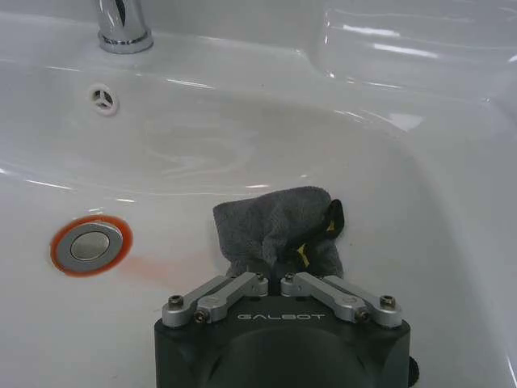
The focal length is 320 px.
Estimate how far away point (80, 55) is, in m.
0.285
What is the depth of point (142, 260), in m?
0.285
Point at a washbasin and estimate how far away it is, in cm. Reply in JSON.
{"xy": [218, 120], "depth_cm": 27.8}
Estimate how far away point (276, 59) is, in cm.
31.0
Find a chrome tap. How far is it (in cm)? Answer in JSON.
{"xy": [124, 34], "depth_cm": 28.0}
